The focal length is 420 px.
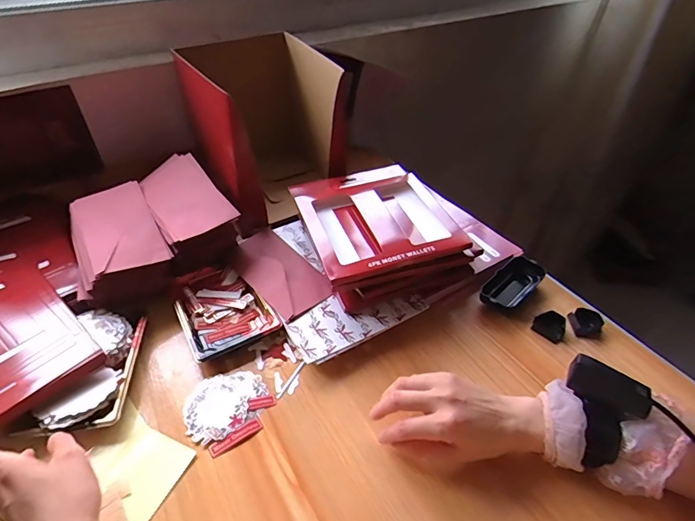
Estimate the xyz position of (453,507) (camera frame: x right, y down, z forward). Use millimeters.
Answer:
(101, 236, 402)

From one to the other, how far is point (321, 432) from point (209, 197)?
377 mm

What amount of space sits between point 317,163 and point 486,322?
464 millimetres

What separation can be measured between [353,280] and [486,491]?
10.40 inches

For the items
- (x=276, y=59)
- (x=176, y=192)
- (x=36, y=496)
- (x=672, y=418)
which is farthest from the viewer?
(x=276, y=59)

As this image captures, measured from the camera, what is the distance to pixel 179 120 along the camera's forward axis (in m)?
0.763

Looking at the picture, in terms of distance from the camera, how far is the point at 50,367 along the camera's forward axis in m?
0.475

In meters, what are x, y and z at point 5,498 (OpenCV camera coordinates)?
(-0.262, 0.182, 0.322)

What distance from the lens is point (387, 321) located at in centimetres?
54.8

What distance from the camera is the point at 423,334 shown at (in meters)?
0.549

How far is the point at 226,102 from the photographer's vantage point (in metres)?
0.570

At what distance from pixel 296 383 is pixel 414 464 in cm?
16.1

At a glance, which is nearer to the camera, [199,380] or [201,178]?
[199,380]

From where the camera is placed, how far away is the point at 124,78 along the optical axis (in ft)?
2.256

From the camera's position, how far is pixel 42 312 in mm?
532

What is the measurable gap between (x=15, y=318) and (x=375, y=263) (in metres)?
0.457

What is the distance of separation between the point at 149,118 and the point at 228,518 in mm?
646

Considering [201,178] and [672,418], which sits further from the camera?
[201,178]

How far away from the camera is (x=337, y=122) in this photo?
655mm

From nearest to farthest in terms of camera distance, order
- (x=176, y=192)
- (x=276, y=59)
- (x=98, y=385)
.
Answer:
(x=98, y=385)
(x=176, y=192)
(x=276, y=59)

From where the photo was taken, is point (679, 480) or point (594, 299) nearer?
point (679, 480)

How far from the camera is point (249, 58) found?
777 millimetres

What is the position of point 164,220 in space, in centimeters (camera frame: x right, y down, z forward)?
(-26.5, -5.8, 61.0)
